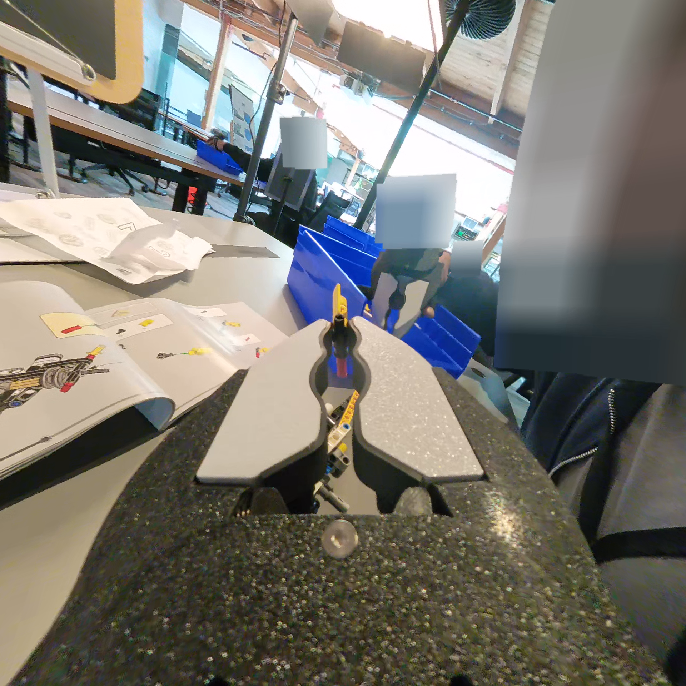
Please report the distance between the lens and the spot at (104, 506). Roughly is fine.
approximately 15 centimeters
Estimate the camera's range to the spot at (581, 431). Roughly is fine.
approximately 30 centimeters
Compare the depth of the spot at (536, 597) and the spot at (523, 21). Which is farther?
the spot at (523, 21)
For this photo, is the spot at (658, 632) or the spot at (375, 363) closer to the camera?
the spot at (375, 363)
